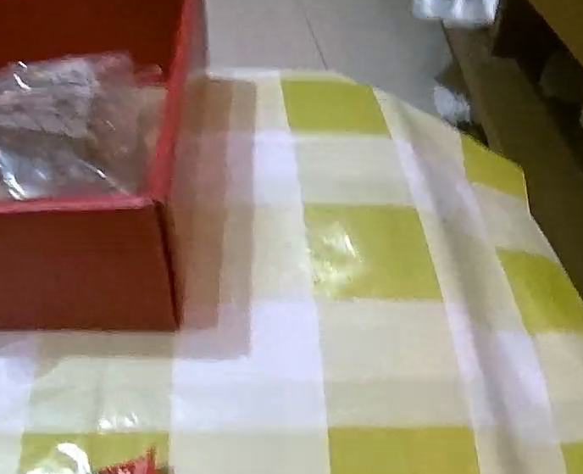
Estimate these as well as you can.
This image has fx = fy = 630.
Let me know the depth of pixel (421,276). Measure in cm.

About 26.8 cm from the camera.

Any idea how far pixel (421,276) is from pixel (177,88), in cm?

Estimated: 12.5 cm.

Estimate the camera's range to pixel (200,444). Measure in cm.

It's roughly 20.9 cm from the lens.

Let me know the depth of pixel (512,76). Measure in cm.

The depth is 66.5 cm.

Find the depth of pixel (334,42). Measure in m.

Depth: 0.928 m.

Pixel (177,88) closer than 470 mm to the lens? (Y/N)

Y

